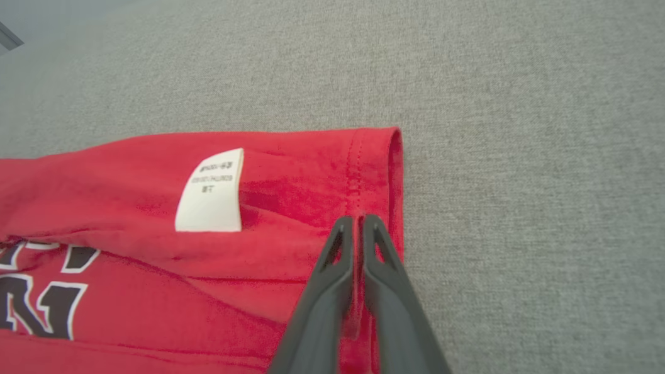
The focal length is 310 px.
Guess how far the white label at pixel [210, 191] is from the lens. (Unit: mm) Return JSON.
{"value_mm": 122}
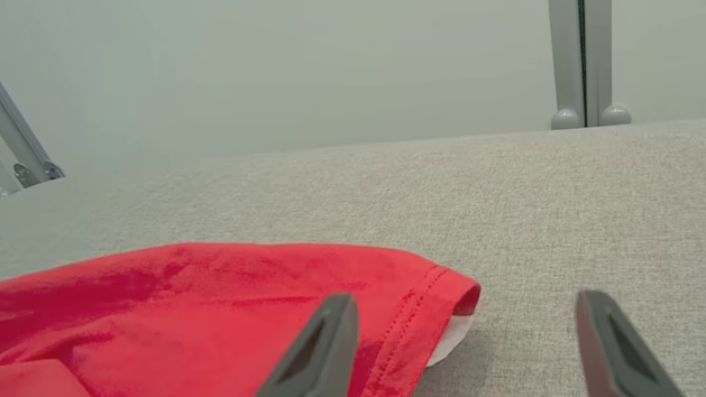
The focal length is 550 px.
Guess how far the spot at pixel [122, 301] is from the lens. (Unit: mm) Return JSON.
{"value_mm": 293}
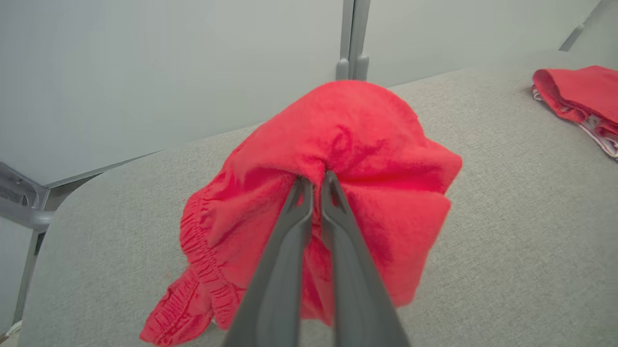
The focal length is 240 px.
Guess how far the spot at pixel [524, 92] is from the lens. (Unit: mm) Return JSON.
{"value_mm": 395}
